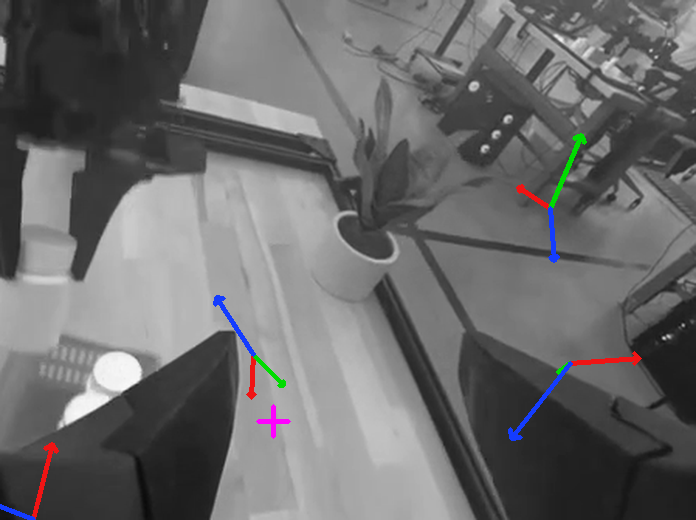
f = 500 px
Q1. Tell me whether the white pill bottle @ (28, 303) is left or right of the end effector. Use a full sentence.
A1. To reach the white pill bottle @ (28, 303), the hand has to go left.

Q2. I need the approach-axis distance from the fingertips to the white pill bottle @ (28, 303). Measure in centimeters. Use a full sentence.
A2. The approach-axis offset between the TCP and the white pill bottle @ (28, 303) is 17 cm.

